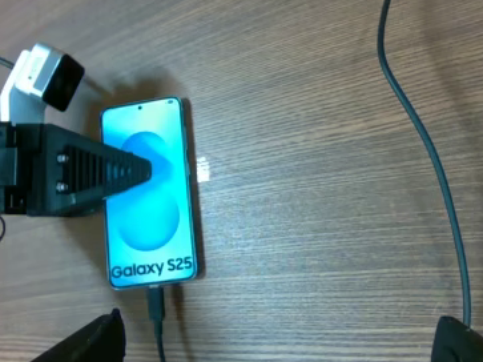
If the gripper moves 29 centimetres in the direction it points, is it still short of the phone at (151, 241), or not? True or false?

False.

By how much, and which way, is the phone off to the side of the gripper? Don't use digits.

Left ten centimetres.

